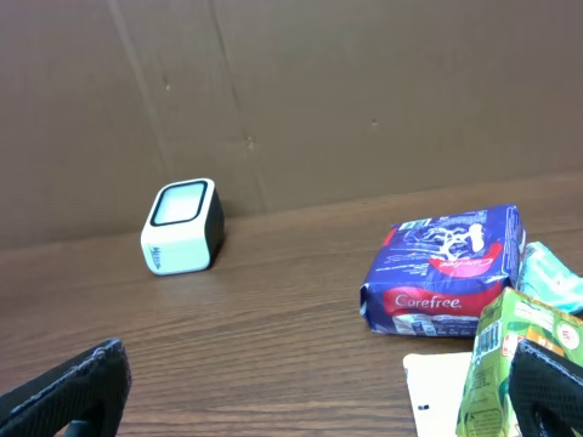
What distance is the teal packet at [552, 284] from the camera at?
(a) 1138 millimetres
(b) 333 millimetres
(c) 180 millimetres
(d) 615 millimetres
(b) 333 millimetres
How far should the jaws open to grab the purple Carefree pack at [446, 265]?
(a) 232 millimetres
(b) 118 millimetres
(c) 456 millimetres
(b) 118 millimetres
